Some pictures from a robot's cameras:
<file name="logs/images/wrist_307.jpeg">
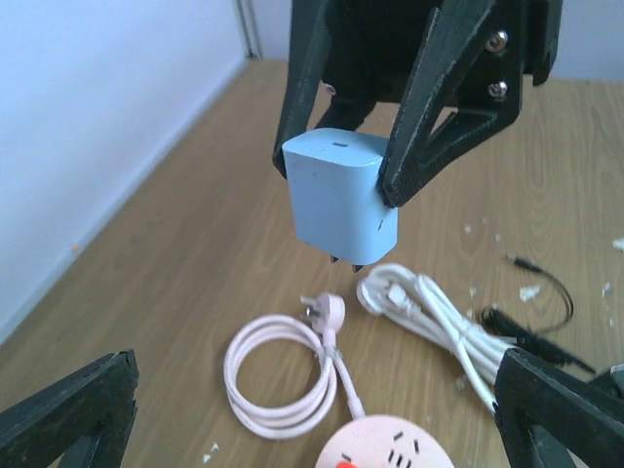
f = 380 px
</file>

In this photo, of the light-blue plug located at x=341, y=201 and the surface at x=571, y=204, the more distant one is the surface at x=571, y=204.
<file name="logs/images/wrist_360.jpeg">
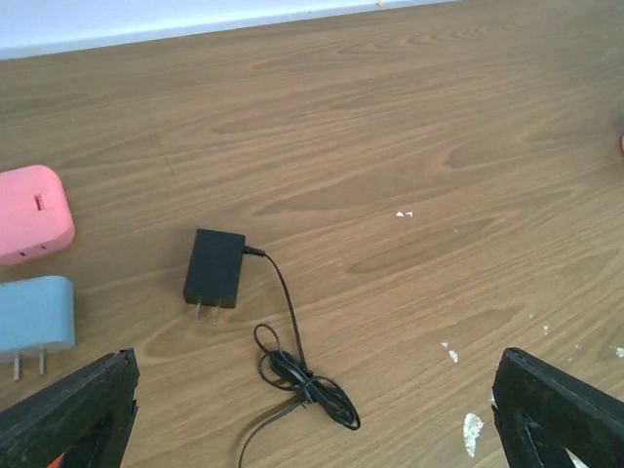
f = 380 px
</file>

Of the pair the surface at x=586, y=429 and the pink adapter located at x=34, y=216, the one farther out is the pink adapter located at x=34, y=216.
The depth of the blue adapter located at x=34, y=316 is 22.2 cm.
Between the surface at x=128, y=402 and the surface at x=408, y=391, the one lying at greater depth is the surface at x=408, y=391.
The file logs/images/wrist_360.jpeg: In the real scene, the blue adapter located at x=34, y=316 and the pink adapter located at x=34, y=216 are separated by 7.7 cm, point to point.
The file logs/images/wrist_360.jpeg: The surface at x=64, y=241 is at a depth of 26.6 cm.
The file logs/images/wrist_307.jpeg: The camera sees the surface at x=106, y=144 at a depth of 50.2 cm.
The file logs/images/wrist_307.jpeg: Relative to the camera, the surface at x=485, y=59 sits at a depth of 13.8 cm.
